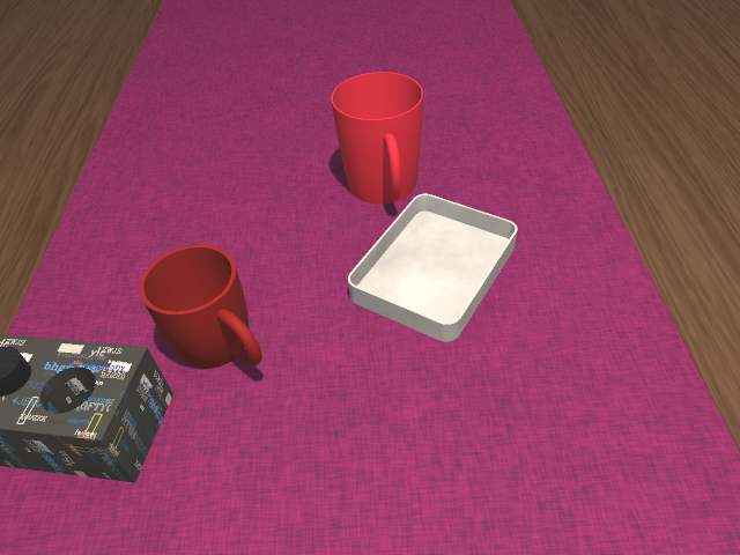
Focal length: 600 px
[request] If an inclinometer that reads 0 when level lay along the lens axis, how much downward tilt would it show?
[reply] ~47°
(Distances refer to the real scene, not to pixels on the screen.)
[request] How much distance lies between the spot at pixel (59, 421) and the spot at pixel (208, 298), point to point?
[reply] ~164 millimetres
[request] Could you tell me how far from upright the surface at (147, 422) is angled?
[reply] ~0°
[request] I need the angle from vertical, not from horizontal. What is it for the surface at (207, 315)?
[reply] ~0°
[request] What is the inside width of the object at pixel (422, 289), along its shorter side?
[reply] ~105 millimetres
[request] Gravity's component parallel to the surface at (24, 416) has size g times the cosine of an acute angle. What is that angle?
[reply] ~90°
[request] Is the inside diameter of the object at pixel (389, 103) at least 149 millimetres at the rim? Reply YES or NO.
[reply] NO
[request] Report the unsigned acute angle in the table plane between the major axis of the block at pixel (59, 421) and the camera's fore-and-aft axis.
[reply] ~78°
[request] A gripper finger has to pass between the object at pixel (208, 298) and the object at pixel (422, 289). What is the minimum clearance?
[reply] ~91 millimetres
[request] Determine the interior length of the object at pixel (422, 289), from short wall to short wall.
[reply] ~139 millimetres
